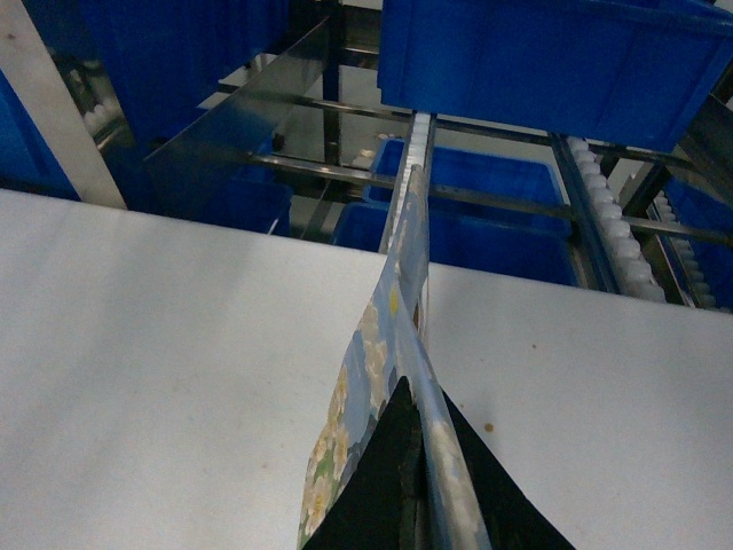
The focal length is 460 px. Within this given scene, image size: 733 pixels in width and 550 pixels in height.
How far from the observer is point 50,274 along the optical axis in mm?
301

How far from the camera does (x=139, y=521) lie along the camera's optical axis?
0.218 meters

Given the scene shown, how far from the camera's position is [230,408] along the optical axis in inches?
9.99

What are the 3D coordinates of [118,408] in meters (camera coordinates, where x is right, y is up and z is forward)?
(-0.141, -0.069, 0.250)

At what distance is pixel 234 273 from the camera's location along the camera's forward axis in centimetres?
31.0

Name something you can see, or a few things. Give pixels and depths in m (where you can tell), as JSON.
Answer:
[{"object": "conveyor", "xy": [607, 219], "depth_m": 0.513}, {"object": "flower gift bag", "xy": [395, 345]}]

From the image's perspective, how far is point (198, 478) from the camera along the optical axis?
0.231 metres

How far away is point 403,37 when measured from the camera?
2.028ft

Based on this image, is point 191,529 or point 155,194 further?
point 155,194

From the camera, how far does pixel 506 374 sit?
27.7 centimetres

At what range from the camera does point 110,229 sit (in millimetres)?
325

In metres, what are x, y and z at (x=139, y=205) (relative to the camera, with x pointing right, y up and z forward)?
(-0.185, 0.060, 0.358)

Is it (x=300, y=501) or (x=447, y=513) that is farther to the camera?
(x=300, y=501)

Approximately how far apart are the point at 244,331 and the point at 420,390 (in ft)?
0.709

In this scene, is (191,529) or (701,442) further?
(701,442)

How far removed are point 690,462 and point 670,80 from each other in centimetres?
56.7

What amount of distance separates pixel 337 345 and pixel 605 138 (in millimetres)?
598

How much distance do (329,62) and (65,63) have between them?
75.6 centimetres
